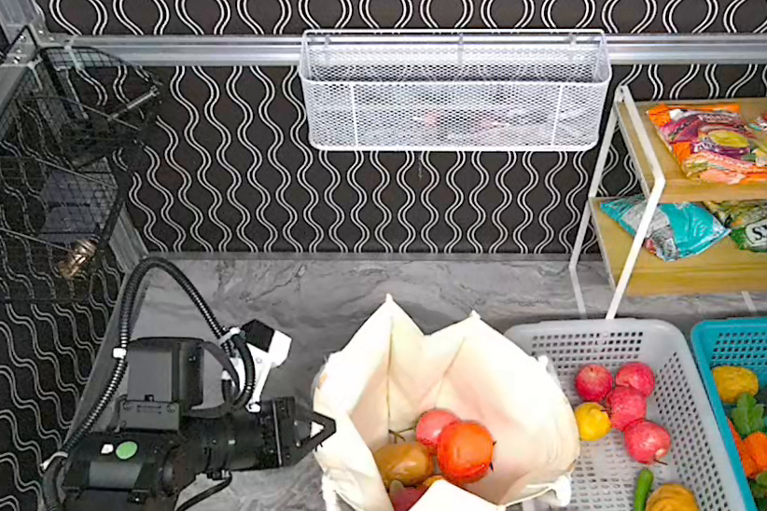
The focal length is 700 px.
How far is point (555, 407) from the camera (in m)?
0.779
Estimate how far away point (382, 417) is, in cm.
99.0
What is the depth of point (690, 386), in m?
0.951
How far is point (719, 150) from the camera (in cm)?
82.8
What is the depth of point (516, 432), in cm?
83.2
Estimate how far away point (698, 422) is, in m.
0.923
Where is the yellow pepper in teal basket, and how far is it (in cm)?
(732, 382), 100.5 cm
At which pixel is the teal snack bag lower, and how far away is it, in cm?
(667, 231), 100.7 cm
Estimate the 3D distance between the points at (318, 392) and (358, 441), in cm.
7.2
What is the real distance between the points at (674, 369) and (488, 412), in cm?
29.8
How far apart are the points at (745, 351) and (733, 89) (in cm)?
38.5
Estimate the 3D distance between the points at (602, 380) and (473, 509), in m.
0.435
